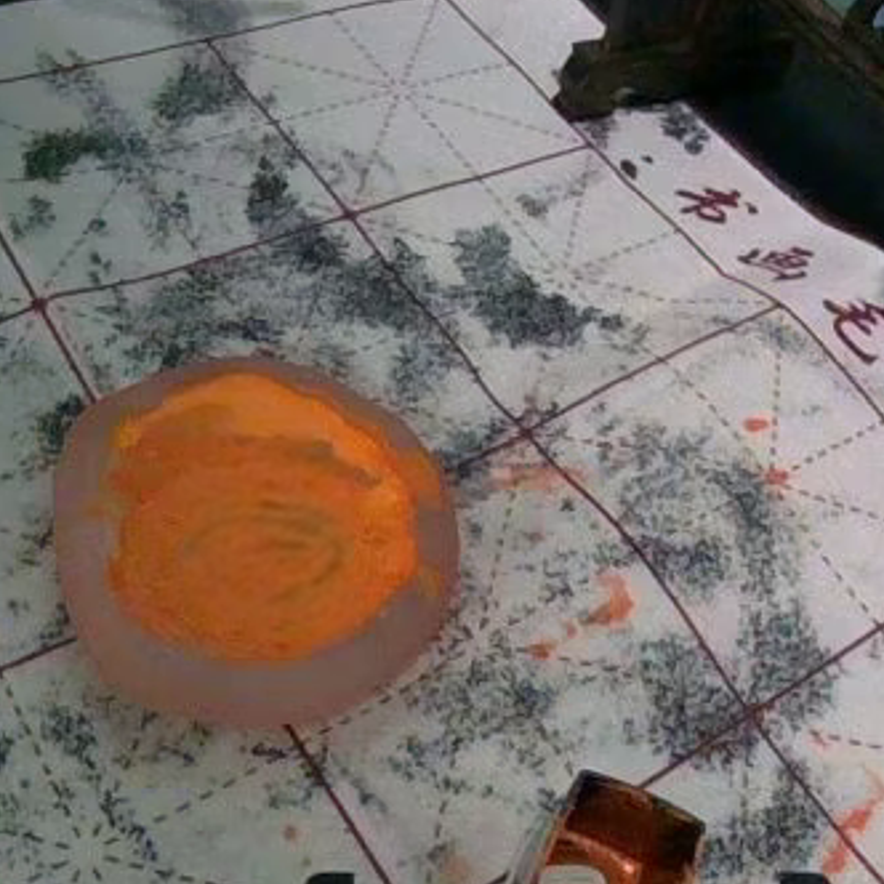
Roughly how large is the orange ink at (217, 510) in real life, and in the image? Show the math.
Physical span ≈ 7.5 cm
Edges: (111, 483), (415, 561)
Span in pixels = √((415 - 111)² + (561 - 483)²) = 314 px
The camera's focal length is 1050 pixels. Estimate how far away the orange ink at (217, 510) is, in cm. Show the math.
Distance = focal length × physical span / span in pixels = 1050 × 7.5 / 314 = 25.1 cm
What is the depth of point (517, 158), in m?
0.361
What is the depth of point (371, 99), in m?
0.364
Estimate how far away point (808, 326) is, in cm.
32.7
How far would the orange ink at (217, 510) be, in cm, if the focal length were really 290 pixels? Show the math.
Distance = focal length × physical span / span in pixels = 290 × 7.5 / 314 = 6.9 cm
